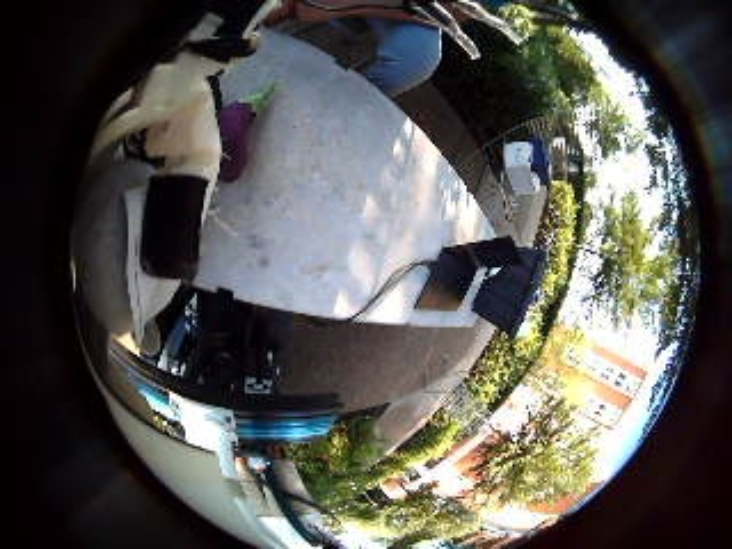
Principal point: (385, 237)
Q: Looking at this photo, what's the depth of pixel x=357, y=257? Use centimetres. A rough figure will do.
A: 43 centimetres
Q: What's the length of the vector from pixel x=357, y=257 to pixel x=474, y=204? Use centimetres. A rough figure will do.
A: 56 centimetres
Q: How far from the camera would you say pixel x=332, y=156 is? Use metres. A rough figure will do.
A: 0.32 metres
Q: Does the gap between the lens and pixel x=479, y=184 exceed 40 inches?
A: Yep
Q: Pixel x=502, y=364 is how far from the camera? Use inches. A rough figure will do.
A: 122 inches
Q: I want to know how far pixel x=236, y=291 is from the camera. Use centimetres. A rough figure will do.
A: 29 centimetres
